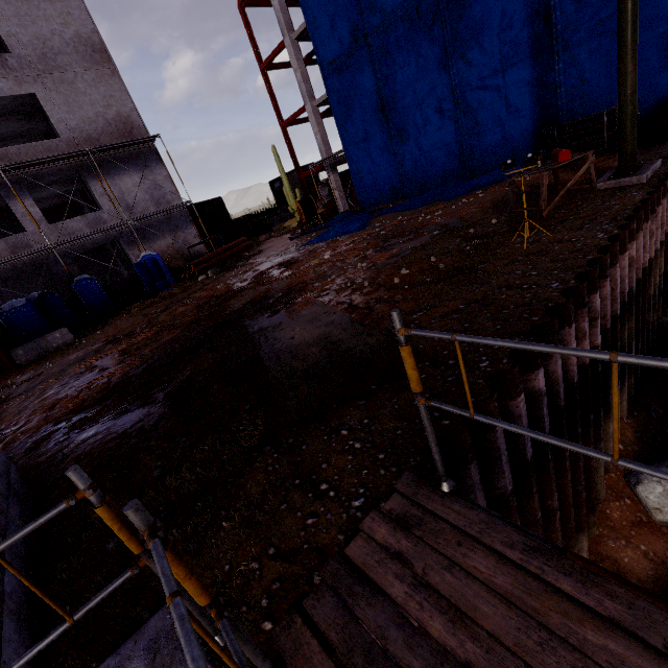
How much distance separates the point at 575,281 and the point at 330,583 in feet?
15.2

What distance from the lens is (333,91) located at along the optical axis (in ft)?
65.0

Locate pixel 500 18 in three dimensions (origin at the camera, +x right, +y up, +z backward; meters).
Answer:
(6.41, 12.16, -12.86)

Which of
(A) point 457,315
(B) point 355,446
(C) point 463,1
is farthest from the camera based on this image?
(C) point 463,1

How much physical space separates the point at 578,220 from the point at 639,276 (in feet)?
4.91

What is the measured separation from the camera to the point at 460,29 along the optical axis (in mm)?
13930

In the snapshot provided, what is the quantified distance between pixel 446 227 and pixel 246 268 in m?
10.7

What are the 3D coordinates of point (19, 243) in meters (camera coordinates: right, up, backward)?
(-17.11, 4.91, -18.16)

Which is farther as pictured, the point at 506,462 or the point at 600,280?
the point at 600,280

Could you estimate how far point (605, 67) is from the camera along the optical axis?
11531mm

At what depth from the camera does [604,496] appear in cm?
634

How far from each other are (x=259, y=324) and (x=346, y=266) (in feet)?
11.5

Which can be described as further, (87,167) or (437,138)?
(87,167)

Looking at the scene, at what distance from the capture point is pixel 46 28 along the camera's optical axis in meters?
17.9

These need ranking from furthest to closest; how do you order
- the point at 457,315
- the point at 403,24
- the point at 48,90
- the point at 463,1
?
the point at 48,90 > the point at 403,24 > the point at 463,1 > the point at 457,315

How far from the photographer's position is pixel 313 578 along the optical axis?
7.23ft

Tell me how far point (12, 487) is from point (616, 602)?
5.59 m

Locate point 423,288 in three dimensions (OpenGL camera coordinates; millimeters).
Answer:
(1622, 825, -6070)

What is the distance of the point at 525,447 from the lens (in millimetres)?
3684

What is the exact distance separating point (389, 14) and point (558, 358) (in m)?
19.1

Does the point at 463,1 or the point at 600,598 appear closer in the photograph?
the point at 600,598

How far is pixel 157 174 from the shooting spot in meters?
21.8

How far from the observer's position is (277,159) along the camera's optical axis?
25.7 meters
